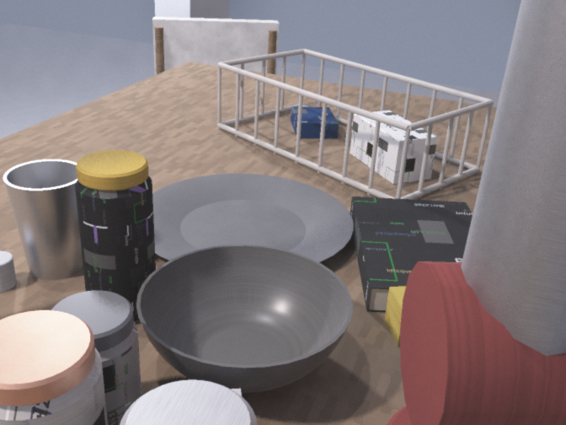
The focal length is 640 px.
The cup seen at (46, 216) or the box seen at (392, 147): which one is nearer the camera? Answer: cup
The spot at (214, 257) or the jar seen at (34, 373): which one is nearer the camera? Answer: jar seen at (34, 373)
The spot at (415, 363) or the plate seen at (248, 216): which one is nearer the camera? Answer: spot at (415, 363)
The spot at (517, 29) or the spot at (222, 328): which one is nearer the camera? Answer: spot at (517, 29)
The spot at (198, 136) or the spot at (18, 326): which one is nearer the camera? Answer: spot at (18, 326)
